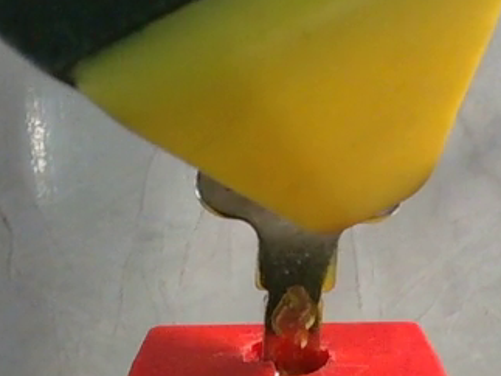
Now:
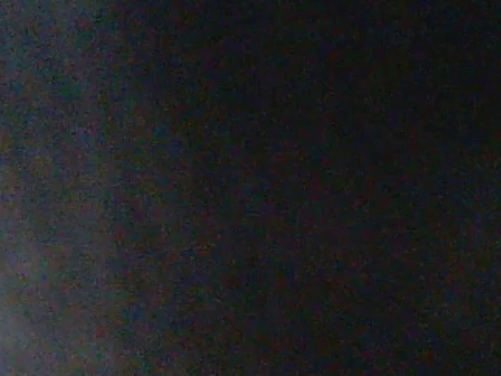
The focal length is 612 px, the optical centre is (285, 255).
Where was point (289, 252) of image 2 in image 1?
moved
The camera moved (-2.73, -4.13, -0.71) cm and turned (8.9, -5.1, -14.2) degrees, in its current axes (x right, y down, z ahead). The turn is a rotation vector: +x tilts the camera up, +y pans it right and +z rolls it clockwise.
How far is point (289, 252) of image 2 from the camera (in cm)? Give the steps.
Match in image 1: it moved, so can't triangulate
Estimated depth ~ 3.5 cm
